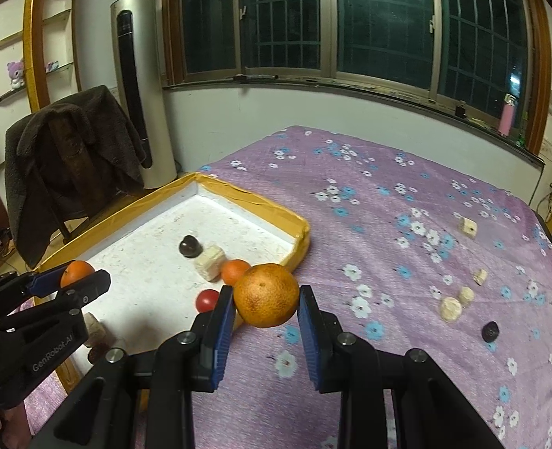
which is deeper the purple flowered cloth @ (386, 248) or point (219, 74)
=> Point (219, 74)
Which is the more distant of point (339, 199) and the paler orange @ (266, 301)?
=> Point (339, 199)
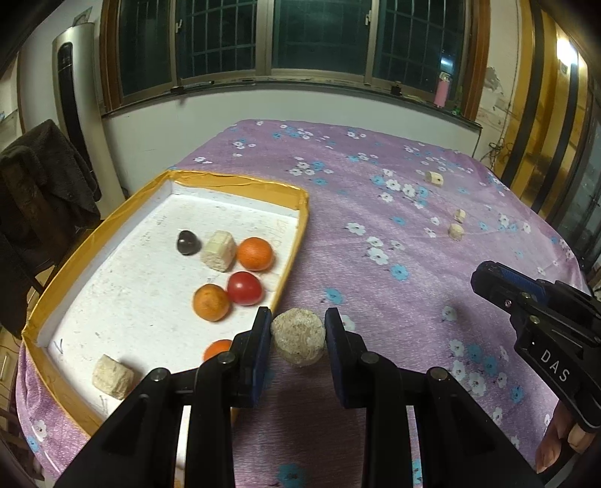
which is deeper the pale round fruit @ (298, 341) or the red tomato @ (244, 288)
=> The red tomato
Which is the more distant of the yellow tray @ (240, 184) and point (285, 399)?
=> The yellow tray @ (240, 184)
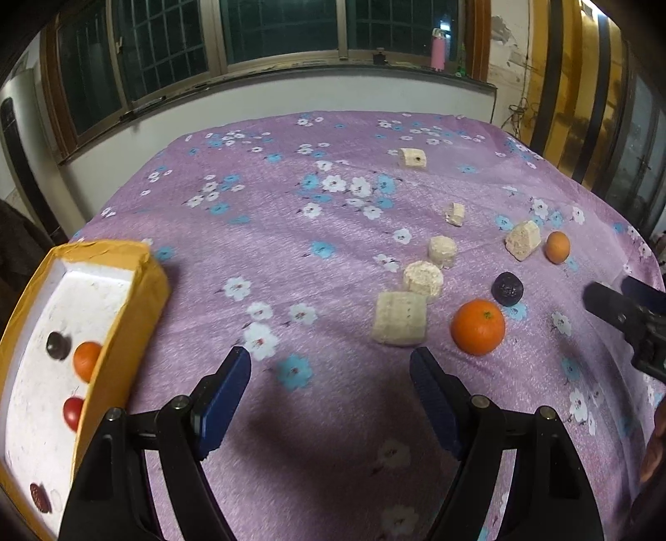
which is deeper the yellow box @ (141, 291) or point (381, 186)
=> Point (381, 186)
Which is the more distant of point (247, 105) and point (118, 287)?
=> Point (247, 105)
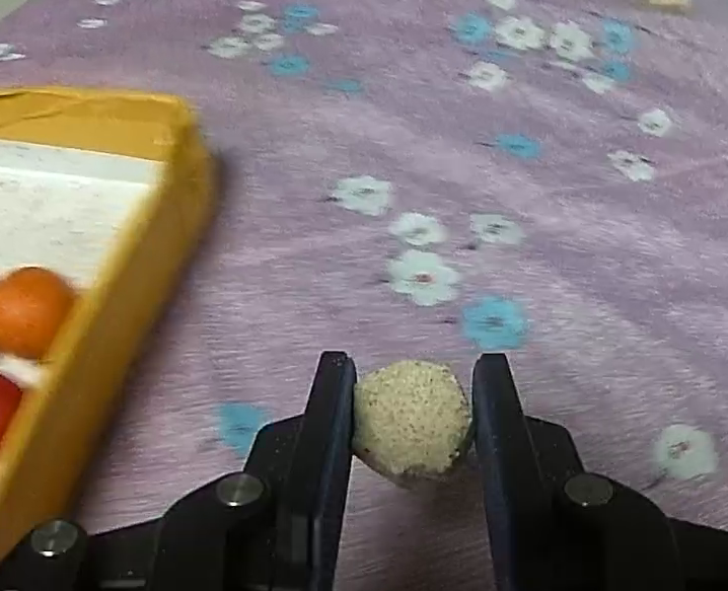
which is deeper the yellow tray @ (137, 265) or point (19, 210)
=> Point (19, 210)
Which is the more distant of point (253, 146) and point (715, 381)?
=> Point (253, 146)
